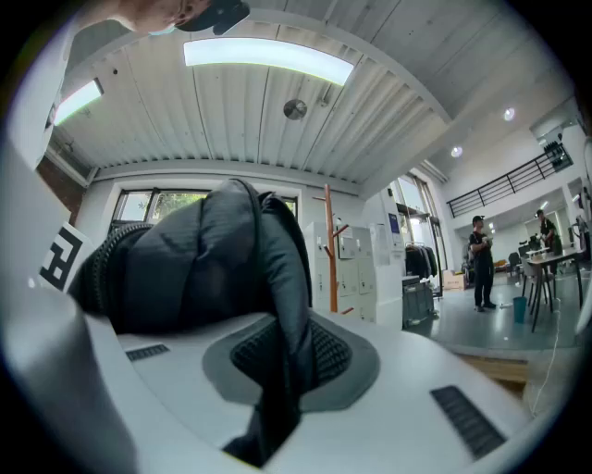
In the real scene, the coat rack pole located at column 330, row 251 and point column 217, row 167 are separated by 2.1 m, point to point.
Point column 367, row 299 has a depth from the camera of 1.6 m.
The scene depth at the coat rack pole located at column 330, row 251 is 0.7 m.
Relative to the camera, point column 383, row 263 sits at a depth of 2.1 m.
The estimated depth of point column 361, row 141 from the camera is 1.6 m.
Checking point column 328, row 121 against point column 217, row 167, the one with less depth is point column 328, row 121.
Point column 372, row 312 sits 1.6 m from the camera.
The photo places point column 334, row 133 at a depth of 1.5 m.
